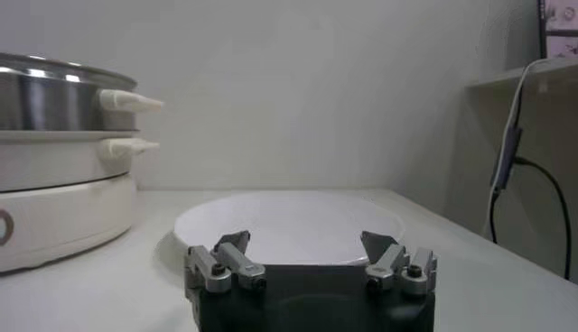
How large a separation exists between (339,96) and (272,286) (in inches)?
26.36

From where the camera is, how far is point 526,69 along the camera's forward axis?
0.592m

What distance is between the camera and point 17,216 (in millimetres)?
297

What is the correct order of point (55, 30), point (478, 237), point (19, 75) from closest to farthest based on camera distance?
point (19, 75), point (478, 237), point (55, 30)

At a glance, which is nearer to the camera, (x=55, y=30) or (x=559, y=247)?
(x=55, y=30)

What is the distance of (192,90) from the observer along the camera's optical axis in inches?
28.18

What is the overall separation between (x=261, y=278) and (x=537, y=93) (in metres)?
0.903

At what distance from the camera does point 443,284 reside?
0.306 metres

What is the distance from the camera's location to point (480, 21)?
76.4cm

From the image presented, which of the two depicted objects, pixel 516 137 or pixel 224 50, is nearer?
pixel 516 137

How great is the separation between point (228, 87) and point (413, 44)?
0.484 metres

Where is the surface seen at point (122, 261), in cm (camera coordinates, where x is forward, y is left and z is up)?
(34.4, 19.9, -11.0)

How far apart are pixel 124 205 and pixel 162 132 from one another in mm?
356

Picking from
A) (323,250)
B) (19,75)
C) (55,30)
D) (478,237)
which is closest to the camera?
(19,75)

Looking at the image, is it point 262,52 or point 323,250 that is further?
point 262,52

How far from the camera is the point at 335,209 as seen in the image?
55.5 cm

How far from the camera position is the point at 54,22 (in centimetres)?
66.3

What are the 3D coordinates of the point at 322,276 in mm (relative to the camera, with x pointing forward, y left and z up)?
(154, -16, -57)

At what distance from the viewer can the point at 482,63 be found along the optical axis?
2.574ft

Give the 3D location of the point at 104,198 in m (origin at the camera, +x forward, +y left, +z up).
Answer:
(0.371, 0.237, -0.040)

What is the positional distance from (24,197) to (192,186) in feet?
1.503

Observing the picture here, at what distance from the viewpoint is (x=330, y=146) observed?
0.777m

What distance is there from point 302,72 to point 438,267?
549 mm
